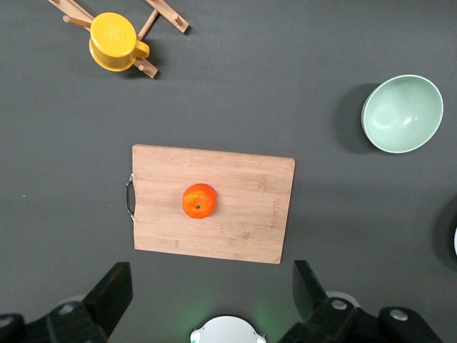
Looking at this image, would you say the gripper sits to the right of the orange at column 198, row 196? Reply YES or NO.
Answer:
YES
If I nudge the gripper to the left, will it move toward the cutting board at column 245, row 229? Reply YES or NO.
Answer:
NO
